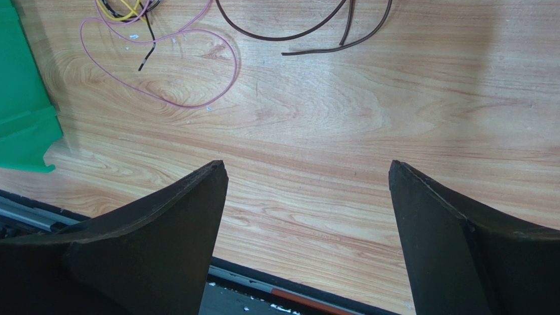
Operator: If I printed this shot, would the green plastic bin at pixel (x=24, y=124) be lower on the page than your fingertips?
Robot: No
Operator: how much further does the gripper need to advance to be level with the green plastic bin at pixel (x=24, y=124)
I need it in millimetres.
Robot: 106 mm
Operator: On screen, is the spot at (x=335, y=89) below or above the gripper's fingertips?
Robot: Above
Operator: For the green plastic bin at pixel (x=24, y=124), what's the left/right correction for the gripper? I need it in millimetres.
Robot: Left: 254 mm
